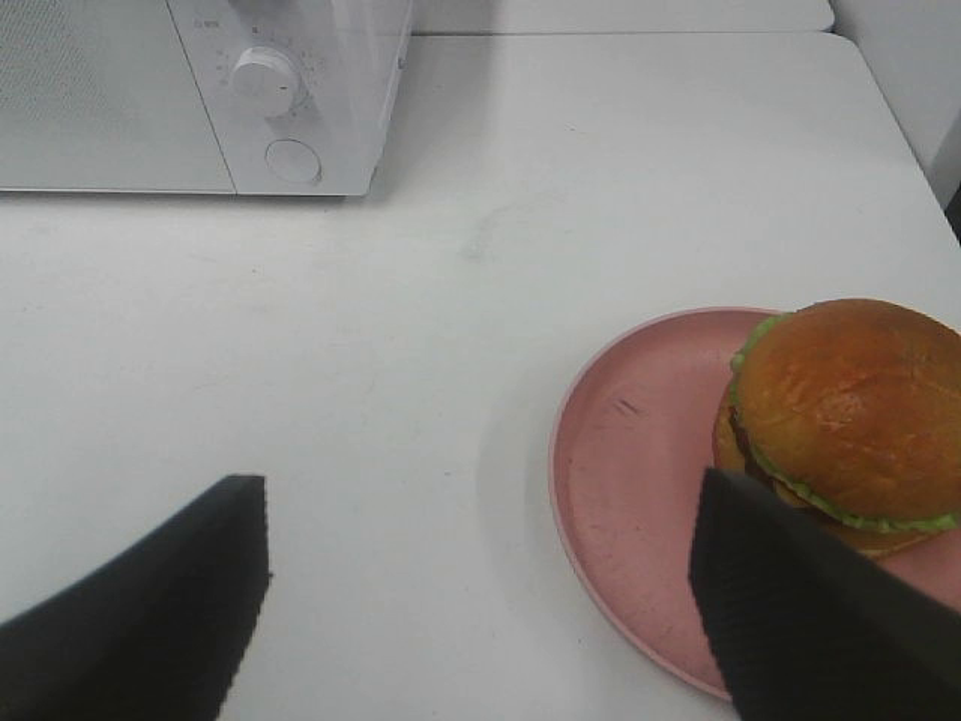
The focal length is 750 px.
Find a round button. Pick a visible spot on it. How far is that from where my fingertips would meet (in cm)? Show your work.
Where the fingertips would meet: at (482, 526), depth ≈ 12.0 cm
Round button: at (295, 164), depth ≈ 50.1 cm
Ahead = object depth - fingertip depth = 50.1 - 12.0 = 38.1 cm
Right of the fingertips ≈ -12.4 cm
Down from the fingertips ≈ -14.3 cm
Straight-line distance = √(ahead² + right² + down²) = √(38.1² + (-12.4)² + (-14.3)²) = 42.5 cm
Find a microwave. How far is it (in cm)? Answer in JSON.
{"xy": [131, 96], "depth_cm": 47.1}
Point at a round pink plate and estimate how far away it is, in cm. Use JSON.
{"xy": [635, 421], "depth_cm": 41.5}
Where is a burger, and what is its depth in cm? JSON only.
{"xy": [838, 412], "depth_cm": 29.6}
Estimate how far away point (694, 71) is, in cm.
63.3
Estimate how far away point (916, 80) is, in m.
0.56
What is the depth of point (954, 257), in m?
0.49
